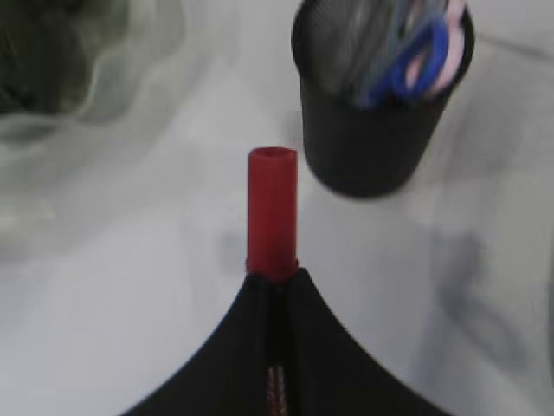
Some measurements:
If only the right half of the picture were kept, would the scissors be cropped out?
no
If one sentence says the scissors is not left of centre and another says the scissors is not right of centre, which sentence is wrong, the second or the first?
the second
